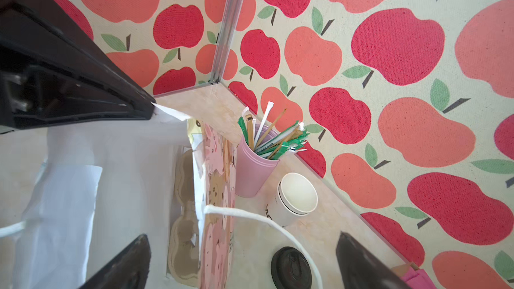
[INFO] TCP correction for the black lid: right: 10.2cm, down: 33.1cm
[INFO] end effector to the black lid axial: 17.8cm
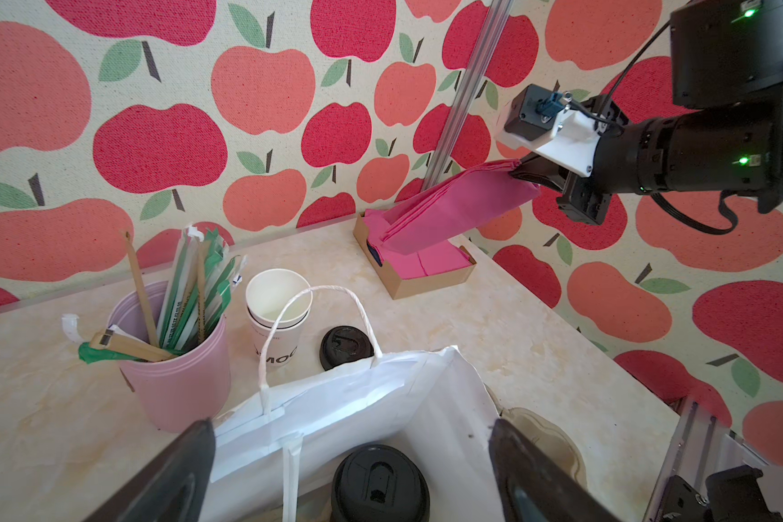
[INFO] TCP correction for the lid @ (379, 494): right: 2.8cm, down: 20.4cm
[INFO] end effector to the lid @ (379, 494) axial: 9.0cm
